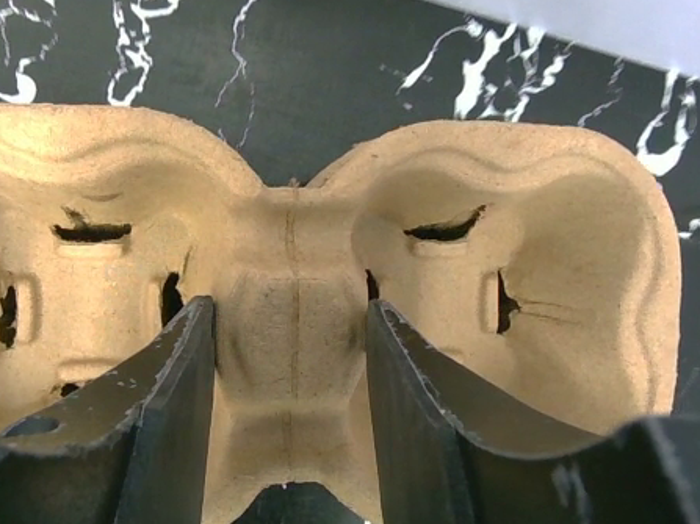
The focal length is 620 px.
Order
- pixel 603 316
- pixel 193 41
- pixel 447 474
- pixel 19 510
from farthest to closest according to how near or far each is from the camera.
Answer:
1. pixel 193 41
2. pixel 603 316
3. pixel 447 474
4. pixel 19 510

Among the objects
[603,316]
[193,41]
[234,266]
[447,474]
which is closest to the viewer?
[447,474]

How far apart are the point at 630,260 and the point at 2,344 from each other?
0.170 meters

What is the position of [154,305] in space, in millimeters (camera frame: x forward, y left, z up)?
(171, 56, -12)

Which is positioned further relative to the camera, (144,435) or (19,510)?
(144,435)

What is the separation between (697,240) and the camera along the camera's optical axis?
0.911ft

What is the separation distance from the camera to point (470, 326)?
19.0cm

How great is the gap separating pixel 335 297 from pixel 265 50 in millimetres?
125

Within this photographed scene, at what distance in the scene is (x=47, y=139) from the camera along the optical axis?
0.129m

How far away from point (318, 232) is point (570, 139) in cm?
6.8

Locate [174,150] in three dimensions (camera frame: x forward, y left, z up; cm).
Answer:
(13.7, 4.0, 2.6)

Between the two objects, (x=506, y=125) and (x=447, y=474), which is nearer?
(x=447, y=474)

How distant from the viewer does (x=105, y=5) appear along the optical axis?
214 millimetres

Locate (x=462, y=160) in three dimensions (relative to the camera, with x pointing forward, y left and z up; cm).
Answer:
(15.3, -2.8, 2.5)

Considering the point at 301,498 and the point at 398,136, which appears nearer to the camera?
the point at 398,136

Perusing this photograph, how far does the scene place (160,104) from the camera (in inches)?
8.65

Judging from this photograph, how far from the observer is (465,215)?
17.6cm

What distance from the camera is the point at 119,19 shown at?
0.707 ft

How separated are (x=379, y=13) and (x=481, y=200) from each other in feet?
0.373

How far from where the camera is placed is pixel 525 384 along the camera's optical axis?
0.185 metres

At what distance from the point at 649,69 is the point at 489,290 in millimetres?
149

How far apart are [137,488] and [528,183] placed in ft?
0.398

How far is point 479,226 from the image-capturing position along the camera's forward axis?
18.1 centimetres
